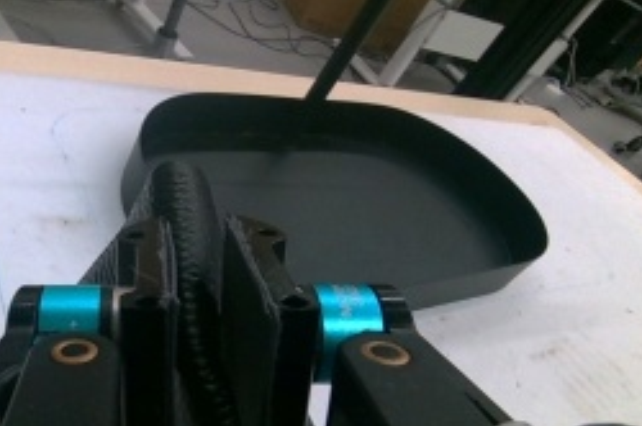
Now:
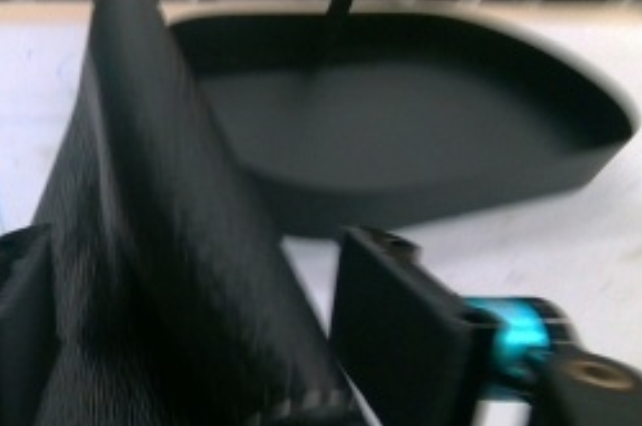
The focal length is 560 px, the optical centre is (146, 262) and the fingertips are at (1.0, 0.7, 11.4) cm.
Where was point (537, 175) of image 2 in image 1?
[468, 279]
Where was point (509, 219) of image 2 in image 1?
[443, 320]
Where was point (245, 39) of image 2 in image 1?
[227, 117]
